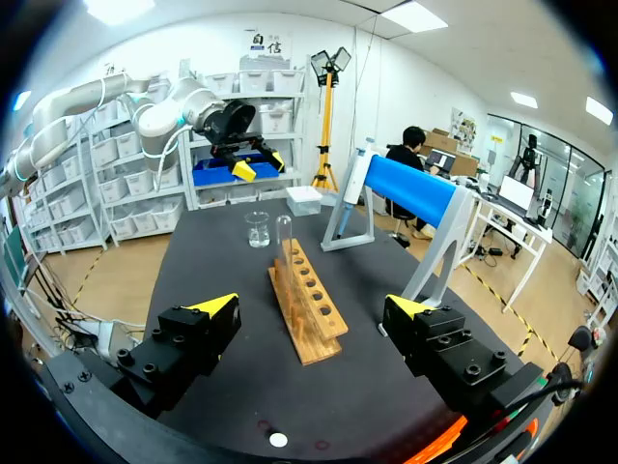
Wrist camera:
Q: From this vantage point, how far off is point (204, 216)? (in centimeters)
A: 70.5 centimeters
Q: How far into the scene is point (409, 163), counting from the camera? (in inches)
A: 59.1 inches
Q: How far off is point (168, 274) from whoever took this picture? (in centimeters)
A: 41.9 centimeters
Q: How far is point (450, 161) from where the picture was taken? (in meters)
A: 1.717 meters
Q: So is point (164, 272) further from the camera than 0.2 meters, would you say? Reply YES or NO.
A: YES
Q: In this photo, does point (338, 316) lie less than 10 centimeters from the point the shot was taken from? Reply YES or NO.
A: NO
